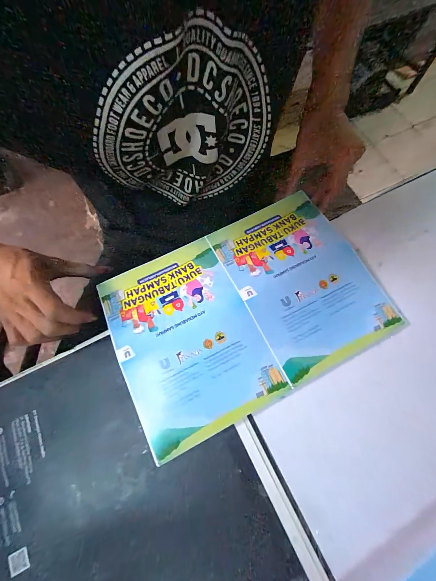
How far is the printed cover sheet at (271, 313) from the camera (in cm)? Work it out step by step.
Opposite edges: (125, 383), (357, 252)
Physical size ≈ 31.3 cm
Apparent size = sqrt((357 - 125)^2 + (383 - 252)^2) = 266 px
Focal length ≈ 240 px
Distance = focal length * physical size / apparent size = 240 * 31.3 / 266 = 28.2 cm
